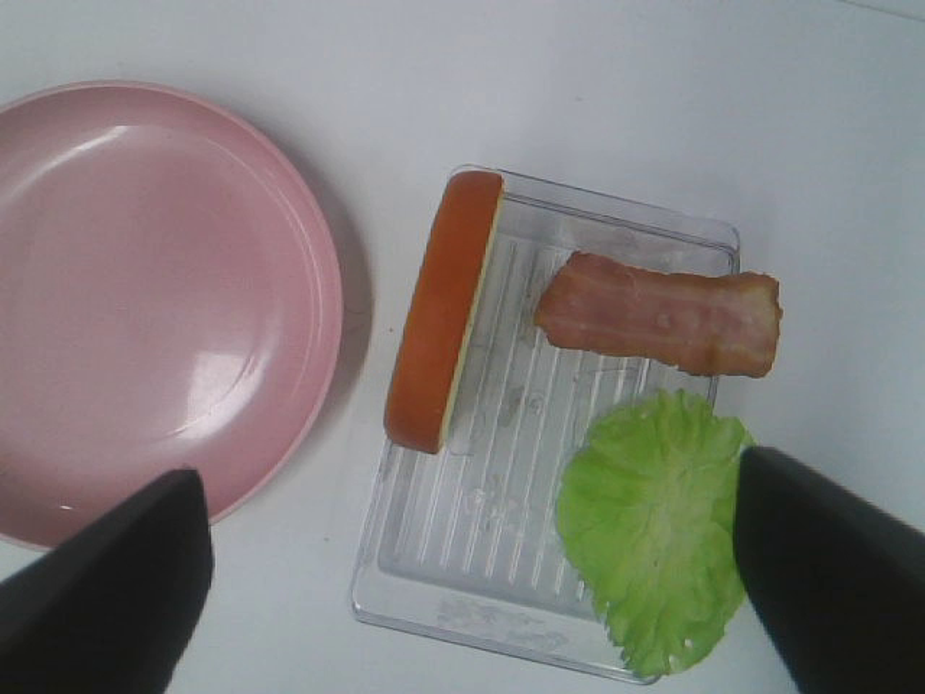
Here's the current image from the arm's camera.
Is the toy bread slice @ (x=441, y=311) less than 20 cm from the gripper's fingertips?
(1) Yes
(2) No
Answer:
1
